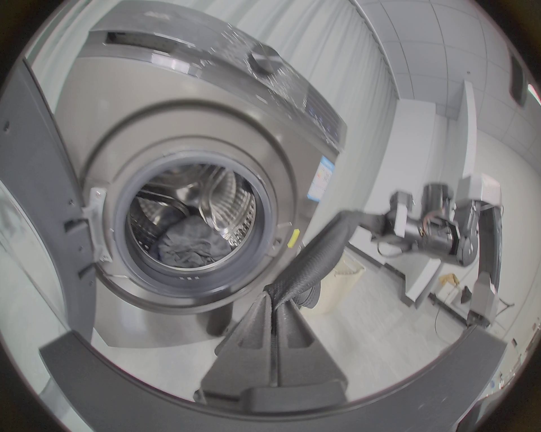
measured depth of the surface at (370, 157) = 1615 mm
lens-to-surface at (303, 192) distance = 355 mm
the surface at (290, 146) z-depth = 277 mm
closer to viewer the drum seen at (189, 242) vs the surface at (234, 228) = the drum seen at (189, 242)
